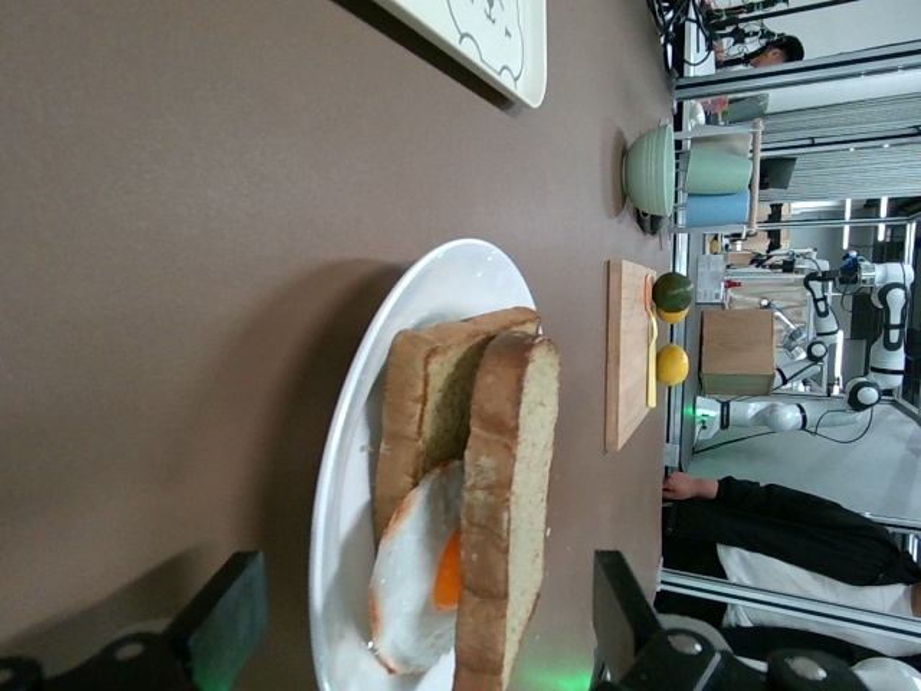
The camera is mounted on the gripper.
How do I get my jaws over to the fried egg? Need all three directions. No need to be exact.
left 1 centimeter, down 4 centimeters, forward 5 centimeters

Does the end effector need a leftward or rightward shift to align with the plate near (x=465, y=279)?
right

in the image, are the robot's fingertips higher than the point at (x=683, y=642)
yes

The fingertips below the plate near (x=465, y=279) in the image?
yes

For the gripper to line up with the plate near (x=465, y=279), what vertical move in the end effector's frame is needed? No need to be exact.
up 9 centimeters

